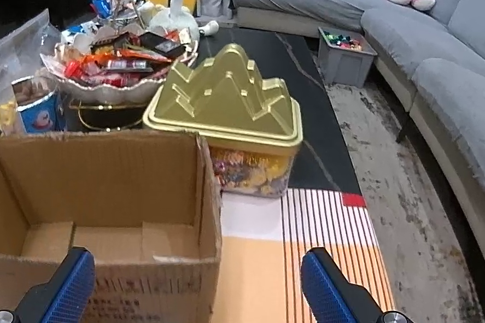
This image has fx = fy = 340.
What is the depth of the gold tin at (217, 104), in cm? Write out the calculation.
Actual size ~ 20.0 cm
Endpoints: (172, 67), (291, 165)
Size in the image = sqrt((291 - 172)**2 + (165 - 67)**2) = 154 px
Depth = focal length * actual size / size in the image = 340 * 20.0 / 154 = 44.2 cm
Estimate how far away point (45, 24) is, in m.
0.636
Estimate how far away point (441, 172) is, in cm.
110.3
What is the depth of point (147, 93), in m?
0.515
